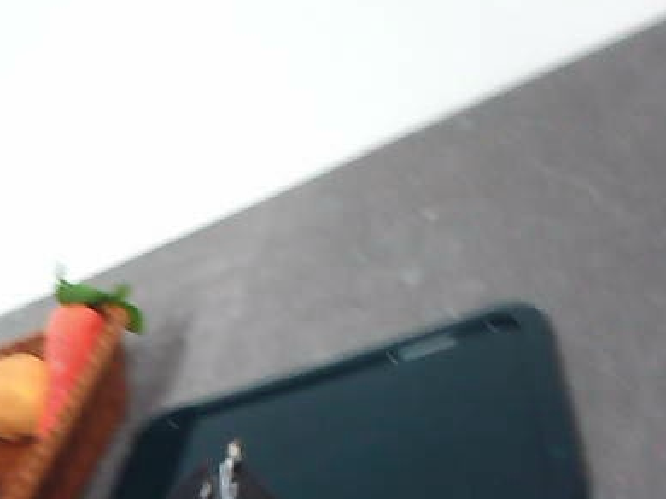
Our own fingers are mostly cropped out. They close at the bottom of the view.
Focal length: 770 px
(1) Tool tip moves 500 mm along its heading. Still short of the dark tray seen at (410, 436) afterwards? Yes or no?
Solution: no
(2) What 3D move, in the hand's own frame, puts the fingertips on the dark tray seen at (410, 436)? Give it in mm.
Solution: 97 mm right, then 118 mm down, then 229 mm forward
